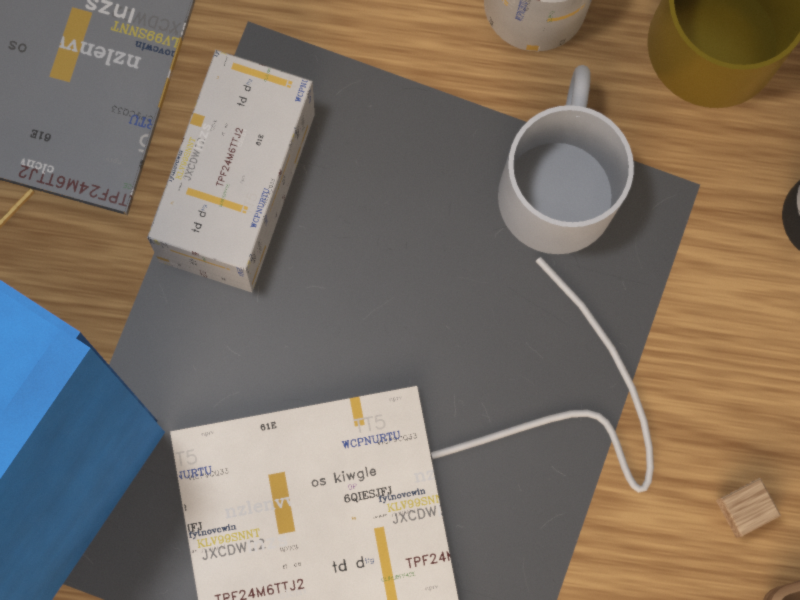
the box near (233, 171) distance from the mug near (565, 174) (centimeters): 22.2
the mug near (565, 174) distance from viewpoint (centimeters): 115.7
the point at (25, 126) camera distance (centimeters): 114.8
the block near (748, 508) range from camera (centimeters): 110.6
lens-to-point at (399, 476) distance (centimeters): 111.0
